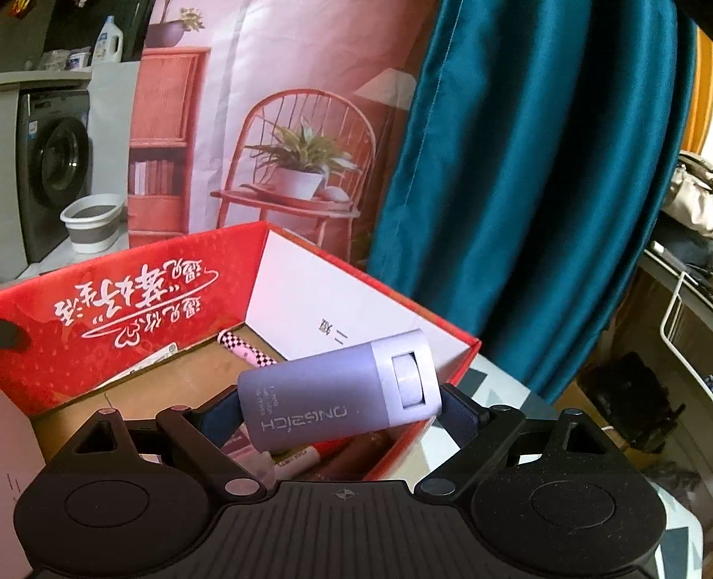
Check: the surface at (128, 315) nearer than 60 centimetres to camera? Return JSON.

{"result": true}

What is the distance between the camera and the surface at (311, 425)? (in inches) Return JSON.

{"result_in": 4.8}

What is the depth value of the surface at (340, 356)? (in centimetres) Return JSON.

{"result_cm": 13.5}

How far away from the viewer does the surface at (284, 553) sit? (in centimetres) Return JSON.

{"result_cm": 4.0}

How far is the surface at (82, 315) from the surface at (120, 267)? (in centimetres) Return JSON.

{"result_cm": 4.8}

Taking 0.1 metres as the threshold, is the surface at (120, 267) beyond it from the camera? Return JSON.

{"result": true}

